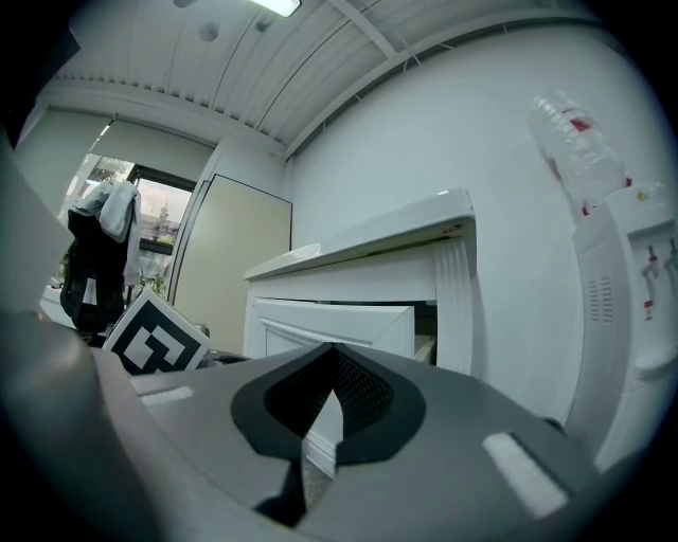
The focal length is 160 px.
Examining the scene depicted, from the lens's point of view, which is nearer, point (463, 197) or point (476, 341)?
point (463, 197)

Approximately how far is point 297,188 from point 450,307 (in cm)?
196.2

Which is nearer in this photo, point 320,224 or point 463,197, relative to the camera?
point 463,197

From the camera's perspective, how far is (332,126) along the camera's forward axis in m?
1.518

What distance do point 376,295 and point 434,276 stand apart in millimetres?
107

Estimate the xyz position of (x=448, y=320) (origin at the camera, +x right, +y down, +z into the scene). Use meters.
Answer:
(0.156, 0.074, 0.197)

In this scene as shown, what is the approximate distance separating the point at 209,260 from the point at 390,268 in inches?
51.44

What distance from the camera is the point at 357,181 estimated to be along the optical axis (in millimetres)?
1058

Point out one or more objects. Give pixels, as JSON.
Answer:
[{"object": "open drawer", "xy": [345, 324]}]

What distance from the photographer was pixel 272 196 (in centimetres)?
160.5

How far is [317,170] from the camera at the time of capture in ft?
4.944

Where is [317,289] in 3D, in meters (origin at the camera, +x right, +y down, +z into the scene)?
(-0.056, 0.054, 0.407)

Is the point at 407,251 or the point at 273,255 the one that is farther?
the point at 273,255

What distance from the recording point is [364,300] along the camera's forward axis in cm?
30.3

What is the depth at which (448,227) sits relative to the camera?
0.188 meters

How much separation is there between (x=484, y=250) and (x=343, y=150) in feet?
4.442

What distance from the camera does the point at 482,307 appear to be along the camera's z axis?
471 mm

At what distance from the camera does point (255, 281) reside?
2.522ft
